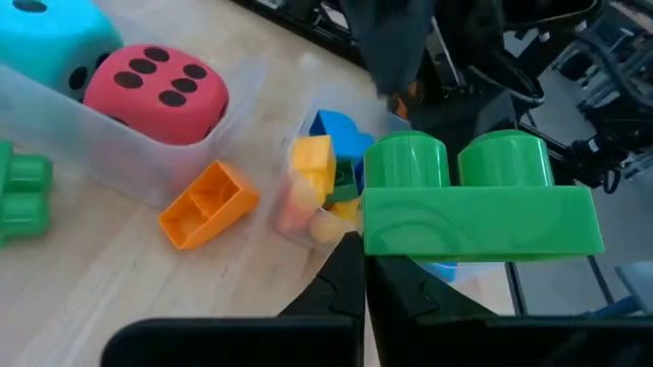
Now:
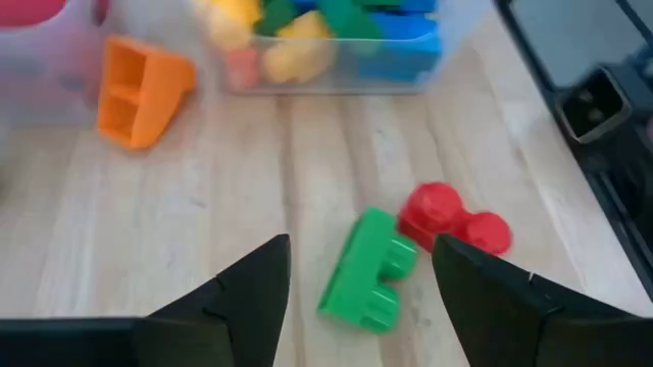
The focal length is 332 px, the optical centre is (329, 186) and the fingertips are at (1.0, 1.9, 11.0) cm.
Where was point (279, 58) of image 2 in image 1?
[326, 226]
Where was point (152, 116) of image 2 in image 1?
[210, 229]
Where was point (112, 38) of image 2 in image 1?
[218, 163]
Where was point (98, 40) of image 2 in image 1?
[205, 159]
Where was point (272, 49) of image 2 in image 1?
[325, 218]
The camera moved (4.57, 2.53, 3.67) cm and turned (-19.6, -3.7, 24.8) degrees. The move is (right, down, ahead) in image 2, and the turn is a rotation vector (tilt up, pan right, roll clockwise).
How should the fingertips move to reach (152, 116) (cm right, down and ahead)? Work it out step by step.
In image 1: (210, 229)
Lens distortion: small
Without the rotation = (210, 229) rotated by (19.6, 3.7, -24.8) degrees = (238, 159)
Parallax in x = 238 - 152 = 86 px
Pixels from centre = 238 - 329 = -91 px
Depth = (focal length * move right - pixels from centre * move ahead) / parallax = (332 * 4.57 - (-91) * 3.67) / 86 = (1517.24 - (-333.97)) / 86 = 1851.21 / 86 = 21.5 cm
Right of the camera ~ -11.6 cm
Down from the camera ~ -4.6 cm
Offset = (right, down, depth) - fingertips = (-11.6, -4.6, 21.5) - (1.0, 1.9, 11.0) = (-12.6, -6.5, 10.5) cm
Between the fingers? no
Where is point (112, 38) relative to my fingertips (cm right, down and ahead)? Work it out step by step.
In image 1: (218, 163)
Lens distortion: small
Without the rotation = (218, 163) rotated by (19.6, 3.7, -24.8) degrees = (211, 95)
Parallax in x = 211 - 112 = 99 px
Pixels from centre = 211 - 329 = -118 px
Depth = (focal length * move right - pixels from centre * move ahead) / parallax = (332 * 4.57 - (-118) * 3.67) / 99 = (1517.24 - (-433.06)) / 99 = 1950.3 / 99 = 19.7 cm
Right of the camera ~ -13.0 cm
Down from the camera ~ -9.0 cm
Offset = (right, down, depth) - fingertips = (-13.0, -9.0, 19.7) - (1.0, 1.9, 11.0) = (-14.0, -10.9, 8.7) cm
Between the fingers? no
